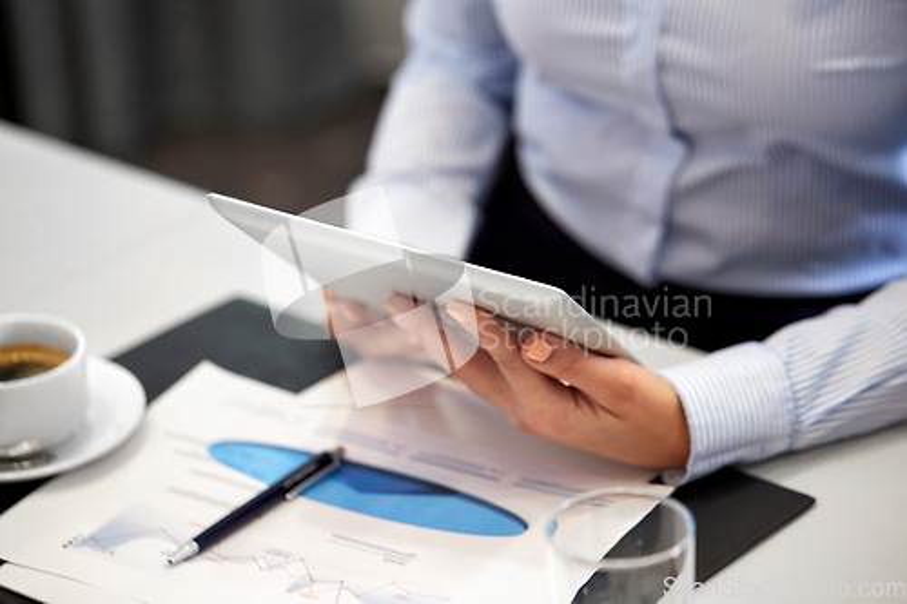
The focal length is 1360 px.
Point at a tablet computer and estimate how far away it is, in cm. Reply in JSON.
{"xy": [409, 274], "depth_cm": 69.8}
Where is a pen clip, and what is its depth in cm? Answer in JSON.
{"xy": [314, 476], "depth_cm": 76.4}
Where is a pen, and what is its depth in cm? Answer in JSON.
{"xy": [260, 505], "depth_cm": 74.0}
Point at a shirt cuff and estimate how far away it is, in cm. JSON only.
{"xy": [733, 409], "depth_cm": 76.3}
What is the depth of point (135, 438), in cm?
79.8
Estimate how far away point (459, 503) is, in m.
0.745
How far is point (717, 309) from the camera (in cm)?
96.8
